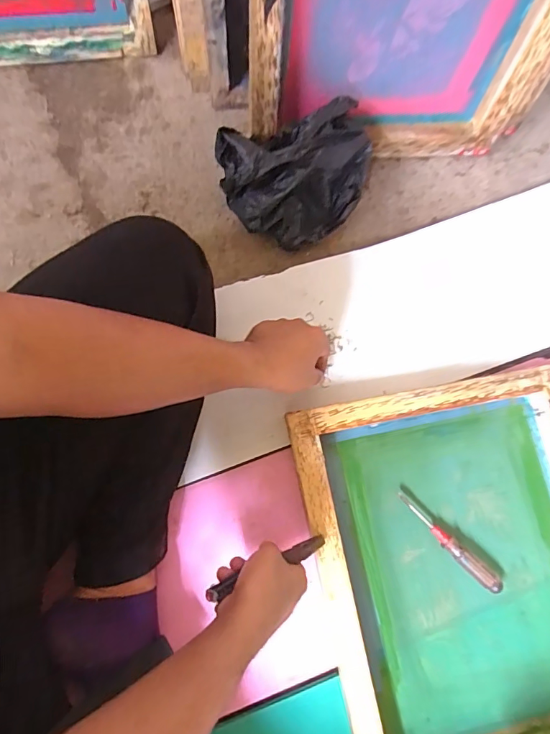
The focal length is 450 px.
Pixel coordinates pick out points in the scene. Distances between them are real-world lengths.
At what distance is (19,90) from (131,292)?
44.1 centimetres

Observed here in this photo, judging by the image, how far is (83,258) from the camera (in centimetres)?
48.5

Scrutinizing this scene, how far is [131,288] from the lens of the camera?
1.647 ft

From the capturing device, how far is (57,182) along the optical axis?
66.4 centimetres

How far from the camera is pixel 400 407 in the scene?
59.0 centimetres

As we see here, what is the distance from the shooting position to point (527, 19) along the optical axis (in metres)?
0.551

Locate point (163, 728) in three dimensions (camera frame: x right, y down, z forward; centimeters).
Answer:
(-8.4, 27.1, 33.2)

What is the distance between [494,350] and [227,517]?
1.433 feet

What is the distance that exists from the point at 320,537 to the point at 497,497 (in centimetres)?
25.1

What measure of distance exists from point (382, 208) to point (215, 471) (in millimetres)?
463

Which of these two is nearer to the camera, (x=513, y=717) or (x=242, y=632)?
(x=242, y=632)

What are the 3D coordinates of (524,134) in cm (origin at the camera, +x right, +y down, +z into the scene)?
(39.1, -36.5, 73.1)

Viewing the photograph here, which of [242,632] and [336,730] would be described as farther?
[336,730]

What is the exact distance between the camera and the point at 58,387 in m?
0.349

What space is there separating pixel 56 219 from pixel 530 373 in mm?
692

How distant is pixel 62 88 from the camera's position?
27.56 inches

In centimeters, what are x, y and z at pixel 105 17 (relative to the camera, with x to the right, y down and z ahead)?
(-25.2, -51.6, 67.3)

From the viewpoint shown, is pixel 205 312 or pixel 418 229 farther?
pixel 418 229

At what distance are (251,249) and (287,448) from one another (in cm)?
29.9

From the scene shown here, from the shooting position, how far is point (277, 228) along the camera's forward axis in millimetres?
640

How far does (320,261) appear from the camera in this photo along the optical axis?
661mm

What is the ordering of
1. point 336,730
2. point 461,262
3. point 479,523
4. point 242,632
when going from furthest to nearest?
1. point 461,262
2. point 479,523
3. point 336,730
4. point 242,632

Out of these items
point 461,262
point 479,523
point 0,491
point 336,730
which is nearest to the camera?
point 0,491
